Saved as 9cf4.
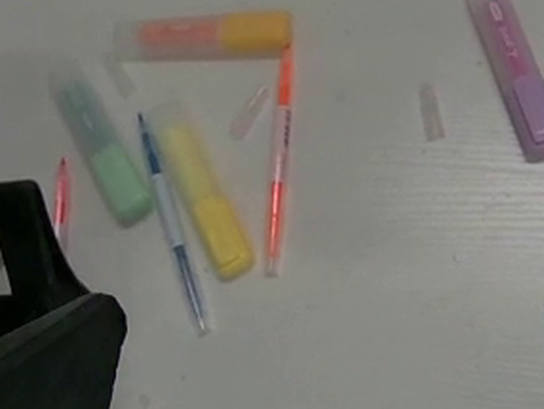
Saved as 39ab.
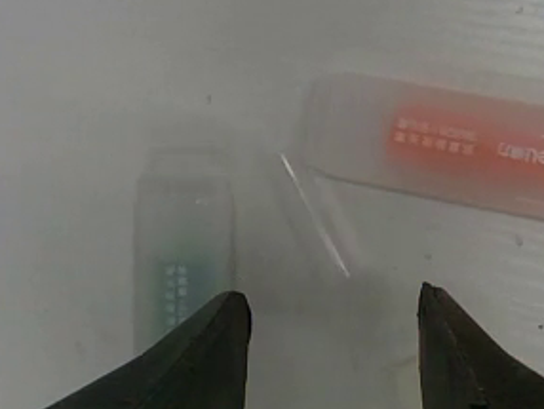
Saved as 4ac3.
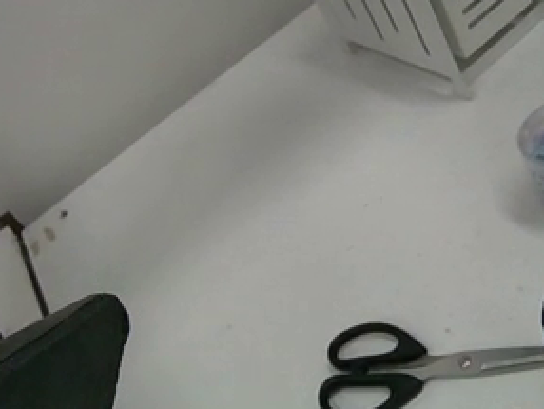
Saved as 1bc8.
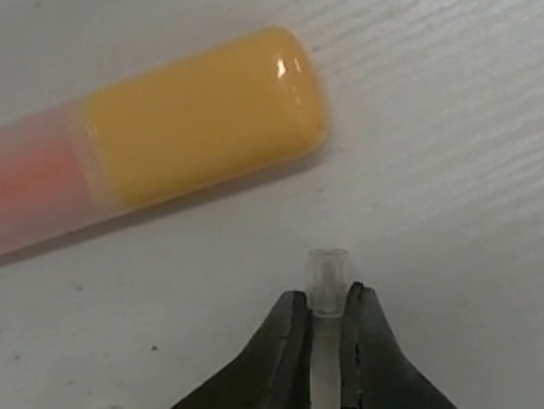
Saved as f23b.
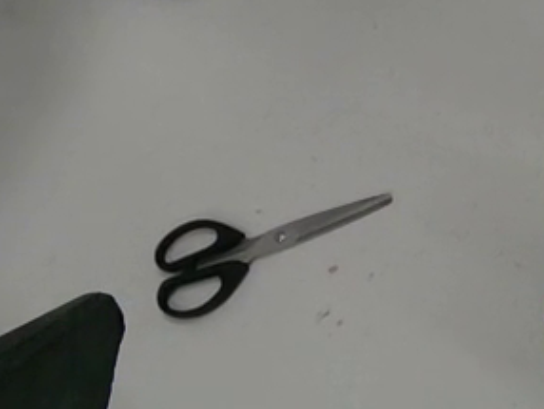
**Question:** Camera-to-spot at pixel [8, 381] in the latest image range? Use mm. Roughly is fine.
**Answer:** 108 millimetres.

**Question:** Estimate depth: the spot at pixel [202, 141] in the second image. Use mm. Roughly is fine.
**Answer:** 186 millimetres.

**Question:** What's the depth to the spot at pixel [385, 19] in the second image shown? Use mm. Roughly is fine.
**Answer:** 171 millimetres.

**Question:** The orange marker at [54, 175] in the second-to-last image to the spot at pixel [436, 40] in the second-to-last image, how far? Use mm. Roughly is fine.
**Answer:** 76 millimetres.

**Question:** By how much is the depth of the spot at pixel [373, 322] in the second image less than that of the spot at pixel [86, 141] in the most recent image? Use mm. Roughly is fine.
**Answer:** 404 millimetres.

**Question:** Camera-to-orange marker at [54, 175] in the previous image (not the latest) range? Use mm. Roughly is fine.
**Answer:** 145 millimetres.

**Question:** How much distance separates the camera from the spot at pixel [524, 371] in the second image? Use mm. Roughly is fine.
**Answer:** 95 millimetres.

